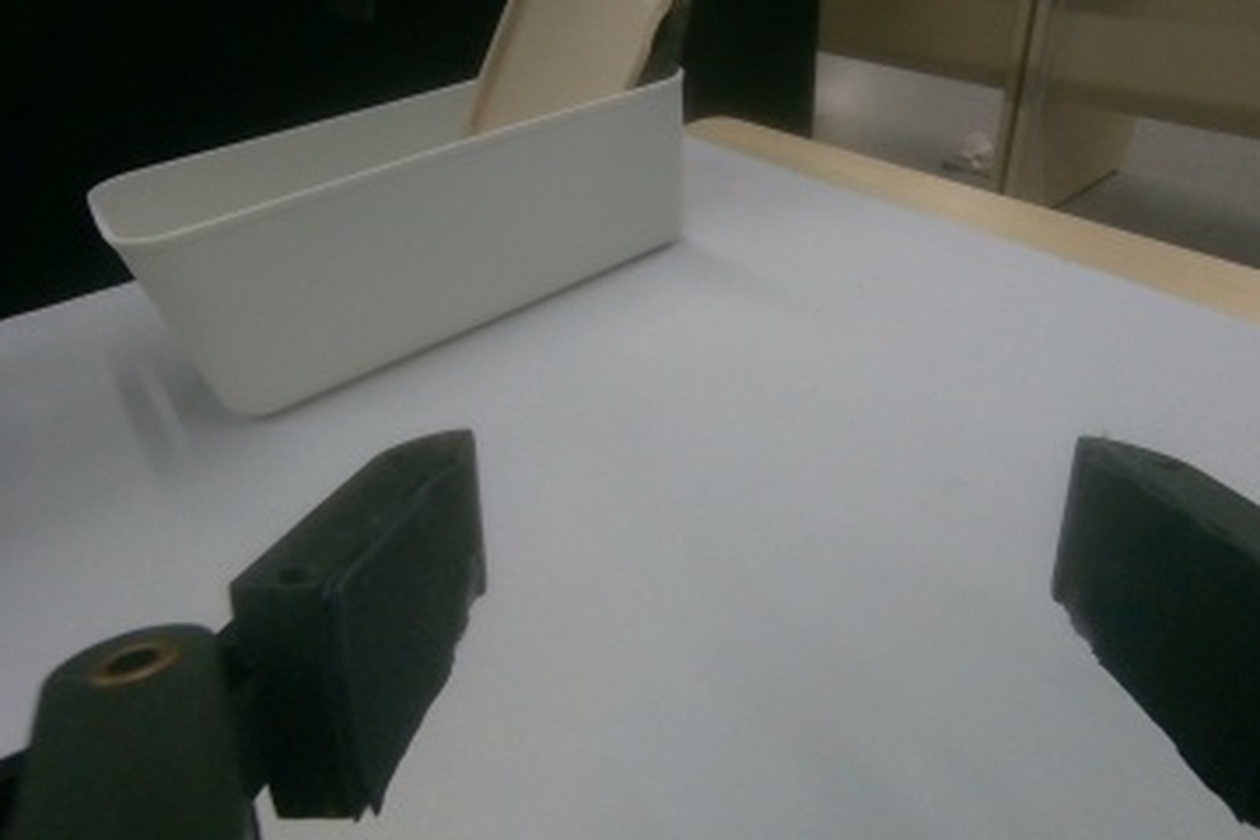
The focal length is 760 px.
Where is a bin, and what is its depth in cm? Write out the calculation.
Location: (414, 218)
Endpoints: (155, 304), (682, 162)
Span in the image = √((682 − 155)² + (304 − 162)²) = 546 px
True span ≈ 25.9 cm
Depth = focal length × true span ÷ span in the image = 760 × 25.9 ÷ 546 = 36.1 cm
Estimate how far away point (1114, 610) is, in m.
0.088
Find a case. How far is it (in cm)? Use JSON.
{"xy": [561, 57], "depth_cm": 43.9}
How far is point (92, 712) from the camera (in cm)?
5.4
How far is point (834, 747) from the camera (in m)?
0.212
